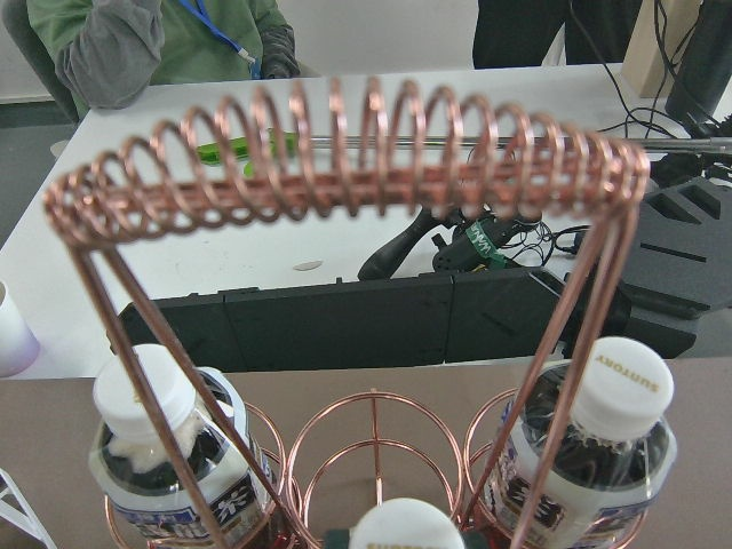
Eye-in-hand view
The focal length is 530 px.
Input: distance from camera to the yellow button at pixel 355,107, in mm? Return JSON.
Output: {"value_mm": null}
Input: From where this photo was taken, how far away is point 434,239, in mm? Return JSON.
Output: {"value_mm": 609}
Input: Give the pixel coordinates of any tea. Return JSON.
Output: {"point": [623, 388]}
Input: I want to know how far point 365,243 is from the camera. (Unit: mm) Return JSON.
Output: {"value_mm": 676}
